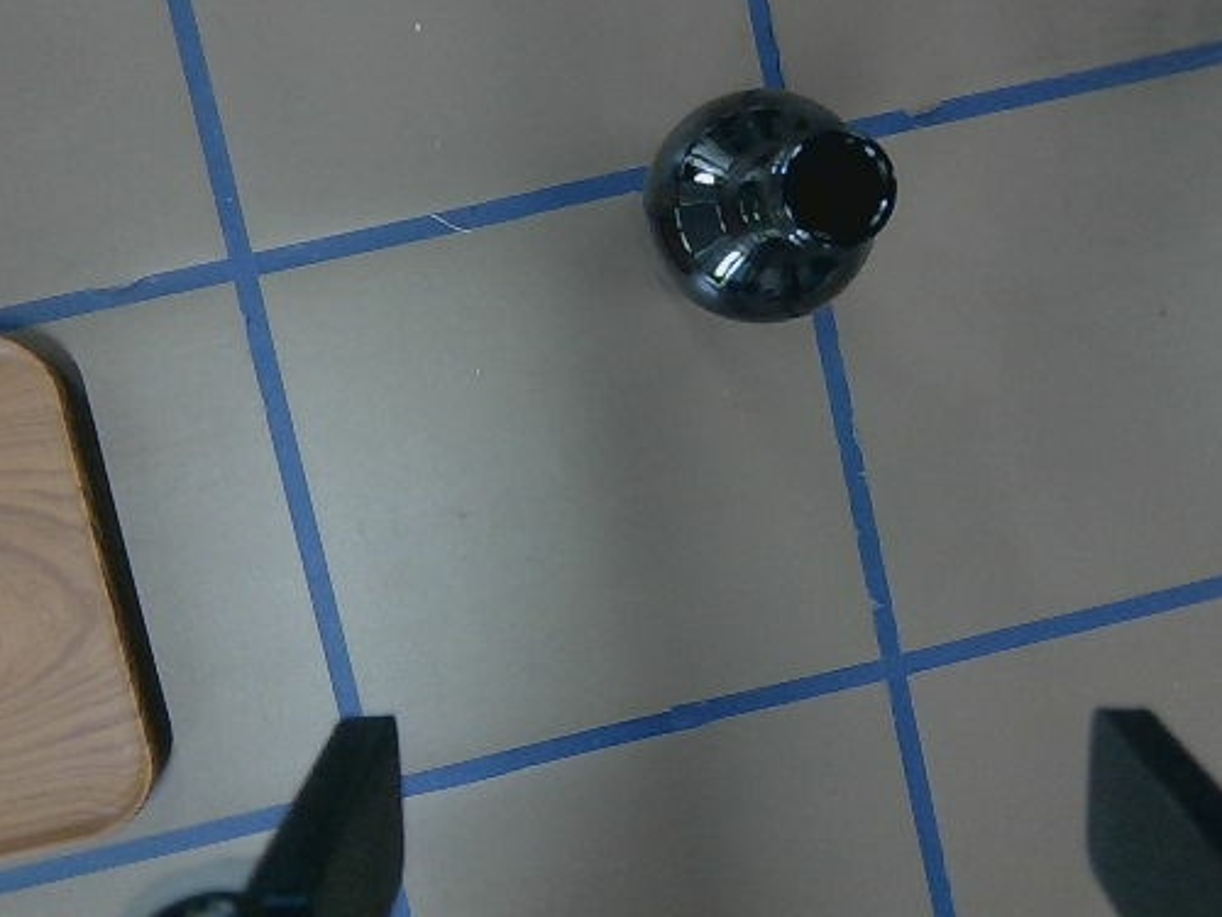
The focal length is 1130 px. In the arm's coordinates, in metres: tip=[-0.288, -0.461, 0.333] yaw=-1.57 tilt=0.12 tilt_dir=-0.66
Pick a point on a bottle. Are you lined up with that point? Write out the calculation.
Bottle: at (766, 196)
Spot straight below the gripper: (629, 449)
Gap right in the picture ≈ 0.022 m
Gap up in the picture ≈ 0.087 m
Picture right, in the arm's axes = (cos(yaw), sin(yaw)) = (cos(-1.57), sin(-1.57)) = (0.001, -1.000)
Picture up, in the arm's axes = (-sin(yaw), cos(yaw)) = (1.000, 0.001)
Move = gap right * picture right + gap up * picture up = 0.022 * (0.001, -1.000) + 0.087 * (1.000, 0.001) = (0.087, -0.022) m
New position = tip + move = (-0.288, -0.461) + (0.087, -0.022) = (-0.201, -0.483) m
Distance to move = sqrt(0.087^2 + (-0.022)^2) = 0.090 m
Lined up (within 0.02 m)? 0.090 >= 0.02, so no
